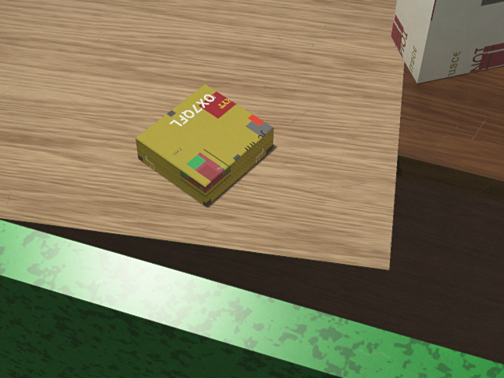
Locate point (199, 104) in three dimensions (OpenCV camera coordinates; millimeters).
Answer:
(-42, -69, 733)

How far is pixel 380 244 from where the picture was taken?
67.9 centimetres

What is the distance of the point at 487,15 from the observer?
0.745m

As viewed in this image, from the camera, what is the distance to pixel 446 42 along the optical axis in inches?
29.75

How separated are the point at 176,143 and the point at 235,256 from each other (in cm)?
77.8

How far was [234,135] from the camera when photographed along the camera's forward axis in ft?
2.336

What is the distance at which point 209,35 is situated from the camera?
2.701 ft

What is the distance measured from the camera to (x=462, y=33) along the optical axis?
0.753 meters

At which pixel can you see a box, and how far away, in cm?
[205,144], 70.5 cm

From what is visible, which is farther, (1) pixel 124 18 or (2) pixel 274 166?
(1) pixel 124 18

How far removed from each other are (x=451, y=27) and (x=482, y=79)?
0.071m

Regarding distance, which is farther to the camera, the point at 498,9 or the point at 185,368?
the point at 498,9

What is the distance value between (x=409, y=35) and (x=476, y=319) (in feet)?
2.416

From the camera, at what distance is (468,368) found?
10.87 inches

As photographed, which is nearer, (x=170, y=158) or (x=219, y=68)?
(x=170, y=158)

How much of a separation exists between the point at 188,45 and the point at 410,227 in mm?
790

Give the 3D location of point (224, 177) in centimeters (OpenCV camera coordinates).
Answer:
(-2.2, -0.9, 69.6)

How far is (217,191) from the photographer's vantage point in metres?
0.701
